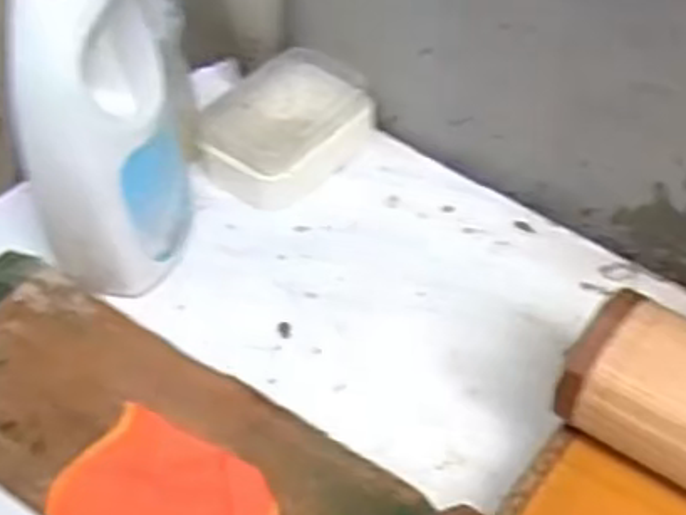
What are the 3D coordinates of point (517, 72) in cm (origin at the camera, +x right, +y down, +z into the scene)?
(12.1, -12.7, 70.6)

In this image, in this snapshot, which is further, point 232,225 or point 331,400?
point 232,225

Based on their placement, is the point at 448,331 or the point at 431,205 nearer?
the point at 448,331

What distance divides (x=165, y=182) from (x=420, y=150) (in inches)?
8.72

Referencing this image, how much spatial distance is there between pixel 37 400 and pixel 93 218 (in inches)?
4.64

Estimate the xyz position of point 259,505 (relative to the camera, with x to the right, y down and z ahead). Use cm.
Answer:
(-4.7, 13.8, 56.0)

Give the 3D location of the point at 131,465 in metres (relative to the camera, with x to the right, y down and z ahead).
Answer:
(-0.119, 0.118, 0.574)

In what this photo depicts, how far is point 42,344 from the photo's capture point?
65.9cm

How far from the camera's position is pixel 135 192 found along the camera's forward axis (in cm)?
65.9

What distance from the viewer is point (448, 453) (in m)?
0.62

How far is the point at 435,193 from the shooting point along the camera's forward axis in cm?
77.9

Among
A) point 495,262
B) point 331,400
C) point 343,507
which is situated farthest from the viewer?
point 495,262

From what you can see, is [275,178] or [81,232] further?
[275,178]

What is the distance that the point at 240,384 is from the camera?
0.64 meters

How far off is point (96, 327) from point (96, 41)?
185 millimetres

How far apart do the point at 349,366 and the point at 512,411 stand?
0.11 metres

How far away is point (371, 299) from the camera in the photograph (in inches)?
27.83

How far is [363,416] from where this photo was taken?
25.08 inches

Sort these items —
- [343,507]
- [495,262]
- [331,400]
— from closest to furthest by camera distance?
[343,507] → [331,400] → [495,262]

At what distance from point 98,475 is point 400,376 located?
20.2 cm

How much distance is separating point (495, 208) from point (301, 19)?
0.706 ft

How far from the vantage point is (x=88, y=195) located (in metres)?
0.64

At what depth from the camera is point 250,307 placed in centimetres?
69.8
